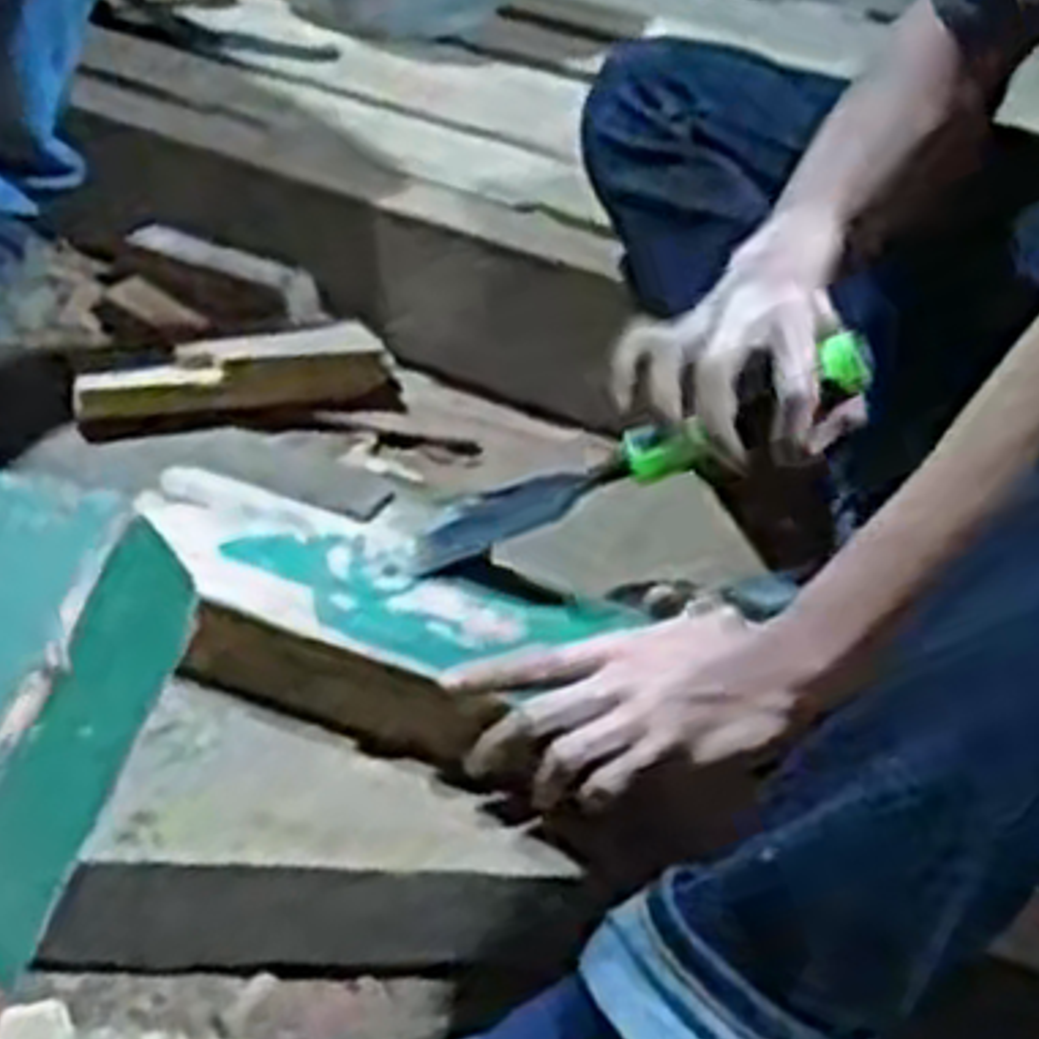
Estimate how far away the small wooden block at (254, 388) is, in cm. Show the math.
Edge pixels: (71, 403), (391, 358)
Actual size ≈ 23.1 cm
Apparent size = √((391 − 71)² + (403 − 358)²) = 323 px
Focal length ≈ 1940 px
Depth = focal length × actual size / apparent size = 1940 × 23.1 / 323 = 138.7 cm
